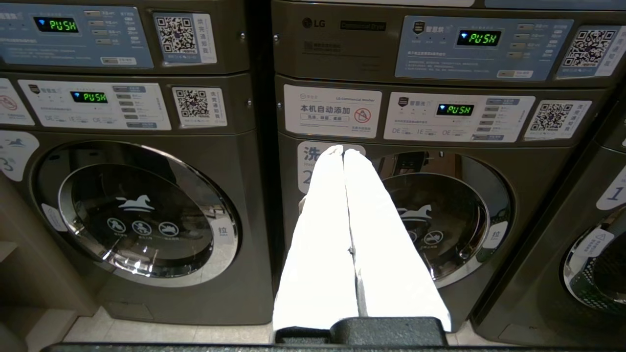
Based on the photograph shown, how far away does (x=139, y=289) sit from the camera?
1.154 m

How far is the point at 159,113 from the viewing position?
0.689m

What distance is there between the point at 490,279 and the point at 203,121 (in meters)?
0.991

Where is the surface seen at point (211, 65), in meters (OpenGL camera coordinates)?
(-0.192, 0.226, -0.627)

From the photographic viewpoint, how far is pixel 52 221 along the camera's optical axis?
3.135 feet

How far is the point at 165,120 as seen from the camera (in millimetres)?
700

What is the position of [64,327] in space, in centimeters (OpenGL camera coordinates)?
(-97.4, -58.1, -128.3)

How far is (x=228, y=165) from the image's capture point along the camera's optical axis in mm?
787

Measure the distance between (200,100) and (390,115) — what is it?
0.396m

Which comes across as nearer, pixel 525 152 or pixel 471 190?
pixel 525 152

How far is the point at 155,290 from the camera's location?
1.146 metres

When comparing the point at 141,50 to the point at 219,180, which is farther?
the point at 219,180

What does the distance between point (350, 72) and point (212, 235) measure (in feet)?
1.989

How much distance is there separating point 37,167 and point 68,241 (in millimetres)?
293

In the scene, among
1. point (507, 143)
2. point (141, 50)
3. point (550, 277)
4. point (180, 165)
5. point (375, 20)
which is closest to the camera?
point (375, 20)

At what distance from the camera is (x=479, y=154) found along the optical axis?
71.5 centimetres

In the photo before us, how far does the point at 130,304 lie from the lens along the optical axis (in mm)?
1237

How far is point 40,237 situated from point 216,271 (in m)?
0.591

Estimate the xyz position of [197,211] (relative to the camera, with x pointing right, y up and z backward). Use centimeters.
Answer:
(-30.7, -8.3, -88.4)

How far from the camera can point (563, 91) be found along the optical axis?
0.621m

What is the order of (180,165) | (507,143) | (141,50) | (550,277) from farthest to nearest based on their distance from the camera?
(550,277) > (180,165) > (507,143) > (141,50)

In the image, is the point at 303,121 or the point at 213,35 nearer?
the point at 213,35

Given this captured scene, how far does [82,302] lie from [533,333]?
5.643 ft
